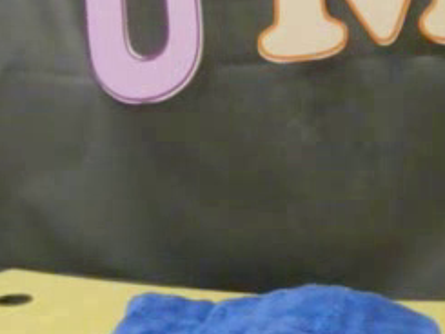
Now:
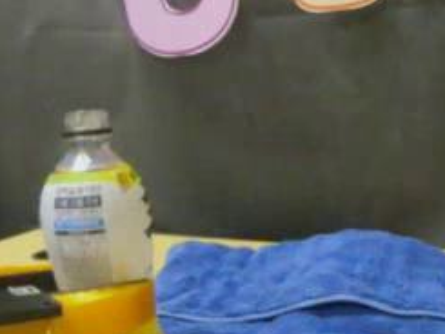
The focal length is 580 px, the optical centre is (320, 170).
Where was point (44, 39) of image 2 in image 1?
[9, 81]
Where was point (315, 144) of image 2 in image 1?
[277, 193]
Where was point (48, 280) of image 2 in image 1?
moved
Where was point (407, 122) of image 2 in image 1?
[370, 172]
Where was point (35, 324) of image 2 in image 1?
moved
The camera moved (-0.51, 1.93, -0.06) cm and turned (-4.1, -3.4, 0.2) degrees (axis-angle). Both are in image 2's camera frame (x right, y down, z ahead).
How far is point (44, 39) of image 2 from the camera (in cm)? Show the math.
Same point in image 1: (9, 81)
Lens distortion: too large to triangulate
Depth ≈ 97.8 cm
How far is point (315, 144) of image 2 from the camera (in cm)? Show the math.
Same point in image 1: (277, 193)
Lens distortion: small
Without the rotation = (277, 193) rotated by (4.1, 3.4, -0.2) degrees = (312, 152)
Parallax in y = 152 - 144 = 8 px, too small to triangulate
Depth ≈ 81.2 cm
